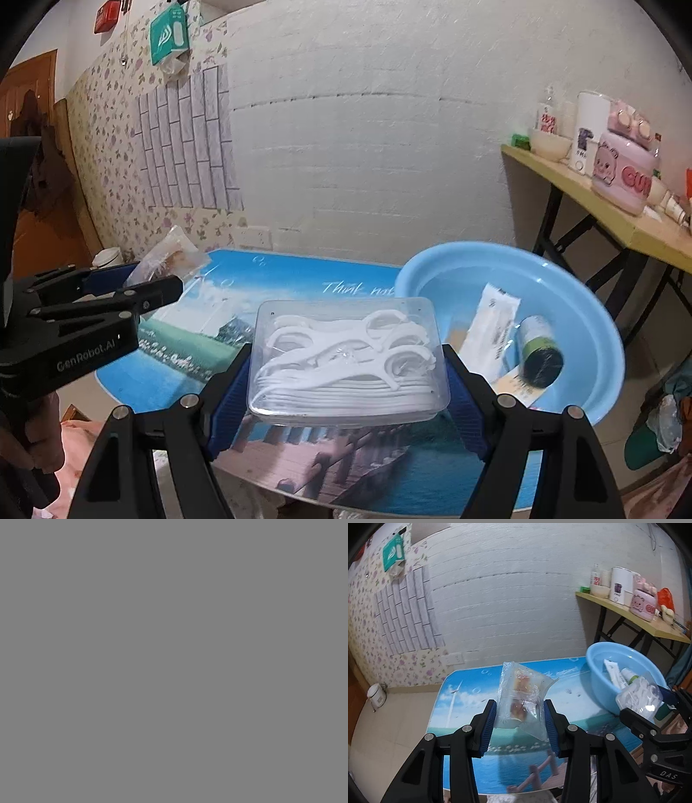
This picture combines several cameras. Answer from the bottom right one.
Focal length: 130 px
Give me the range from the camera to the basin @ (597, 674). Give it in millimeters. 227 mm
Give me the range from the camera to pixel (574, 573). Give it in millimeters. 602 mm
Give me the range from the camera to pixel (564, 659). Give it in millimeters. 442 mm
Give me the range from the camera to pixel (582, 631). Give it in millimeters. 869 mm
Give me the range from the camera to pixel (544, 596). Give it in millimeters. 702 mm
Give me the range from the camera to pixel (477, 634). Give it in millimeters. 809 mm
